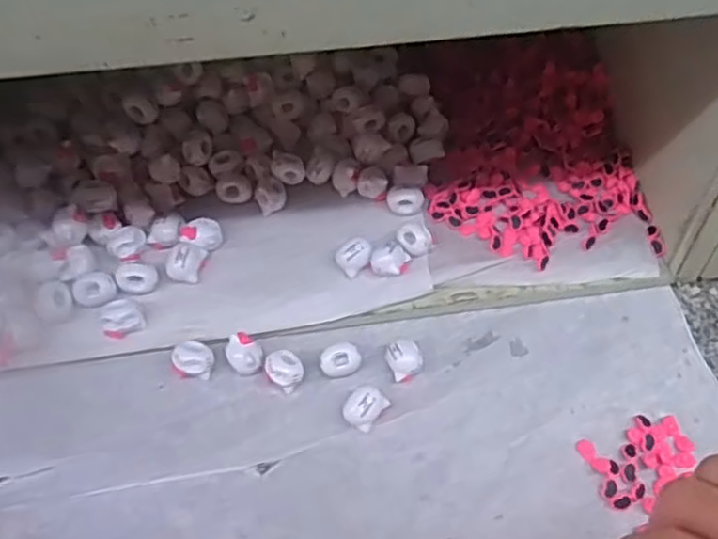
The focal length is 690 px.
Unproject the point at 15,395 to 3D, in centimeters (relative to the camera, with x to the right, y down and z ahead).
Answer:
(-21.1, 7.8, 45.0)

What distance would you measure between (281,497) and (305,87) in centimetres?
30.4

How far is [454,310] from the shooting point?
464 millimetres

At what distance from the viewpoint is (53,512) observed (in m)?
0.412

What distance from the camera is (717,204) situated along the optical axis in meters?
0.396

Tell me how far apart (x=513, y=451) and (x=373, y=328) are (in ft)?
0.403

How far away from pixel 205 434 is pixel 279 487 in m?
0.061

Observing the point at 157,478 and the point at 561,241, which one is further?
the point at 561,241

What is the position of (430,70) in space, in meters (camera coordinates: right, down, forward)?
(0.060, -0.164, 0.558)

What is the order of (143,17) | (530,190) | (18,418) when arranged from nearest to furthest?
(143,17), (18,418), (530,190)

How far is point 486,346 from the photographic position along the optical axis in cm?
45.0

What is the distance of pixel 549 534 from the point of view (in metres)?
0.382

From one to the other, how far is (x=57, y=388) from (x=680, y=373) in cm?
39.8

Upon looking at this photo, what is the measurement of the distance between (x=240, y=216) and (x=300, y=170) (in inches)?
2.14

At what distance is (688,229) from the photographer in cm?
42.8

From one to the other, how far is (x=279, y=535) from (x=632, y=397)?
230mm

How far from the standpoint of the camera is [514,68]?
1.822ft

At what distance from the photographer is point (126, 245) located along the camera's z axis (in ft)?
1.567

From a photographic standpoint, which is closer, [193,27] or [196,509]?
[193,27]

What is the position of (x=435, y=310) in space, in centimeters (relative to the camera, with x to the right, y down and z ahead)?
(5.3, 2.8, 46.3)

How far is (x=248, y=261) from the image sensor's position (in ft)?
1.587

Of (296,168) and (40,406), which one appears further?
(296,168)

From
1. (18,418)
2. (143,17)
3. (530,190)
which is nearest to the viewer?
(143,17)
